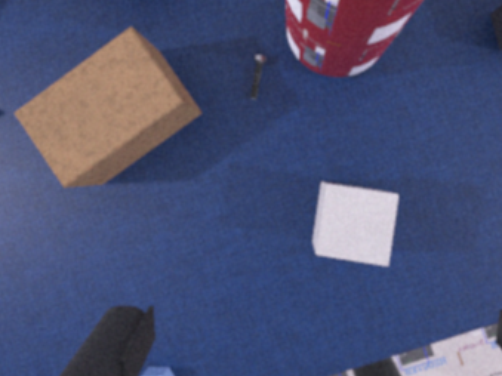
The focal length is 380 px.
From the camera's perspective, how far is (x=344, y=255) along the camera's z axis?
0.17m

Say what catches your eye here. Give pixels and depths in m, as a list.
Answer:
- bolt (257, 74): 0.196 m
- cube (354, 224): 0.168 m
- box (107, 111): 0.173 m

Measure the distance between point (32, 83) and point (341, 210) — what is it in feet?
0.59

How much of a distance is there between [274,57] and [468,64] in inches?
3.93

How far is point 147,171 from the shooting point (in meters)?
0.21

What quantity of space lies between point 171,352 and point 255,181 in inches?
4.02

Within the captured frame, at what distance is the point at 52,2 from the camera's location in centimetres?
21.1

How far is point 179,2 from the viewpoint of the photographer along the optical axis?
0.20 metres

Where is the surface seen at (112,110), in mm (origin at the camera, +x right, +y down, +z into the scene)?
(-61, -35, 172)

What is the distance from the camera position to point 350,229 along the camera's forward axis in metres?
0.17

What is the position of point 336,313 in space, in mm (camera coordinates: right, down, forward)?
(45, 65, 202)

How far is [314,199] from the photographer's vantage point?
201mm

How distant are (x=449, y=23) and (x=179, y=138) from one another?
153 millimetres

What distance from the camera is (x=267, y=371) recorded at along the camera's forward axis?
0.21 meters

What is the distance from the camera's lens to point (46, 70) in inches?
8.40
